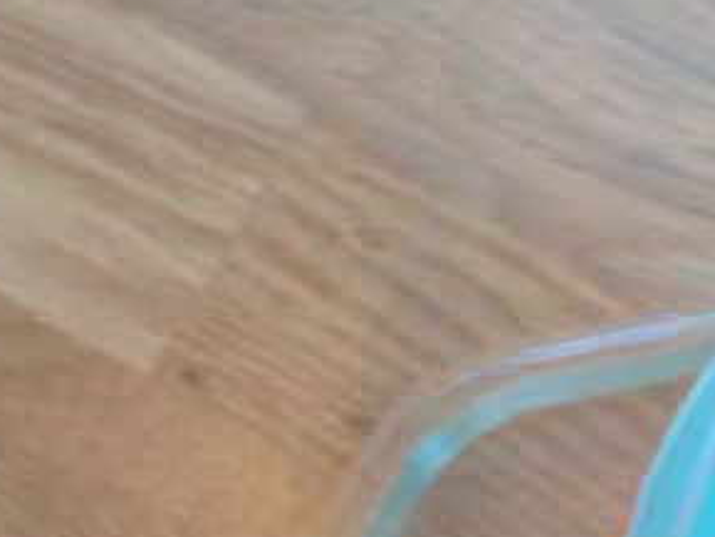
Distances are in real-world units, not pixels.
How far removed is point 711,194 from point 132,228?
96 mm

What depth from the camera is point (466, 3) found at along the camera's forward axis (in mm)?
243

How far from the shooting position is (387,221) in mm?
243

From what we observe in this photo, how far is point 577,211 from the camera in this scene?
249mm

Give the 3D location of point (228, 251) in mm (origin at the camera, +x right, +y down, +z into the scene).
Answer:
(-21, -3, 238)

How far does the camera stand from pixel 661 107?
25.0cm

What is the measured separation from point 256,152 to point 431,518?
68 millimetres

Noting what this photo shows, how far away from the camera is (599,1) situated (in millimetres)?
247

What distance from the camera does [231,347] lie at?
0.24 metres

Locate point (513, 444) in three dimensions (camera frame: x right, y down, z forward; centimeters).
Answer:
(2.6, 2.9, 25.0)

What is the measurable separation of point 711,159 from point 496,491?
65mm

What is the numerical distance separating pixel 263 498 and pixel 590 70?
0.289ft

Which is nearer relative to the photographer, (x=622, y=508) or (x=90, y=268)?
(x=90, y=268)

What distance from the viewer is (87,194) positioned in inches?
9.19

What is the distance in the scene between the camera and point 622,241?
25.1cm

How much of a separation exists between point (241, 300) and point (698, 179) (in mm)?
78

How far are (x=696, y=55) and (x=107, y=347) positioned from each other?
107 mm

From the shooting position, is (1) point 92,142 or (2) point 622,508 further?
(2) point 622,508

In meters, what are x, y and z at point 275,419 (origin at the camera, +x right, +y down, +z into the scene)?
(-0.013, 0.025, 0.242)

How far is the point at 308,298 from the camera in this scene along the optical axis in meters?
0.24
